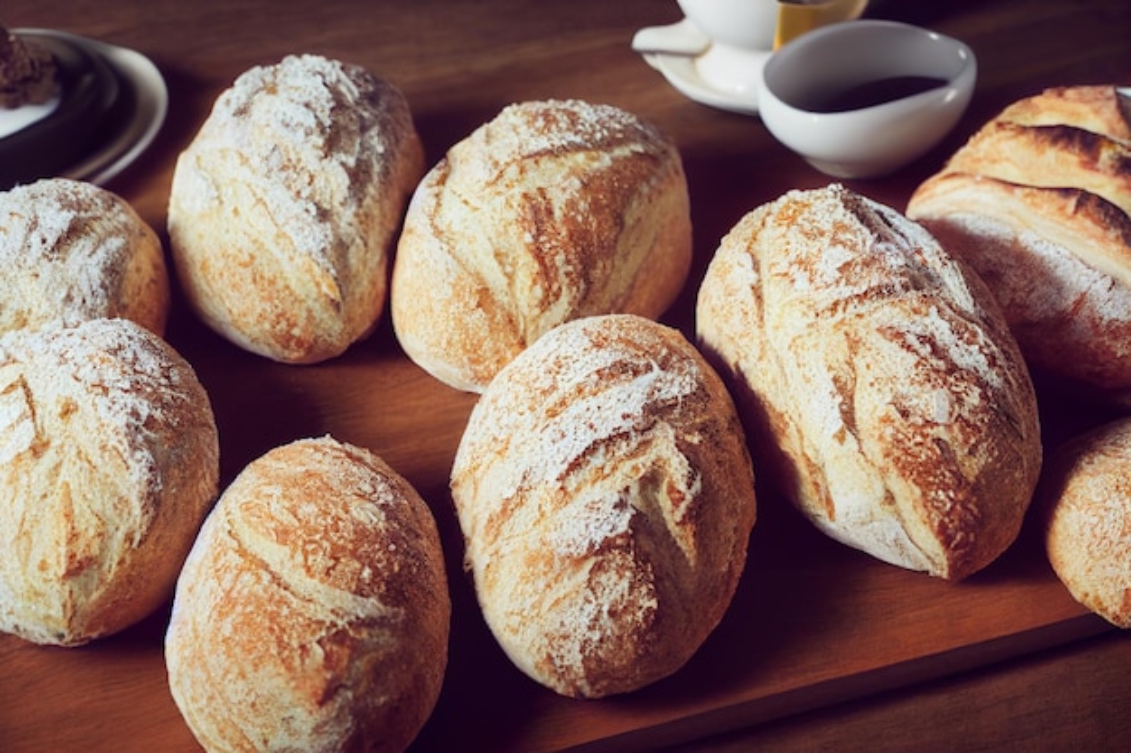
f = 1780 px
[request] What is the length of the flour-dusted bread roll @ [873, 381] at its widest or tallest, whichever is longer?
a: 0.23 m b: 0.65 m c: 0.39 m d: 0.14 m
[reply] d
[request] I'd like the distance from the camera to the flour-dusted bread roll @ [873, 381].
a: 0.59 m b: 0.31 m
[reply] a
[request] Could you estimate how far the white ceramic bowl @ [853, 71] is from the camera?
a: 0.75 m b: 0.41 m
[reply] a
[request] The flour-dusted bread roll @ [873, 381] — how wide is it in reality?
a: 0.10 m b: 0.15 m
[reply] a
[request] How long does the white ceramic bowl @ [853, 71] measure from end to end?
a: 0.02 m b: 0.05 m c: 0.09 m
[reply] c
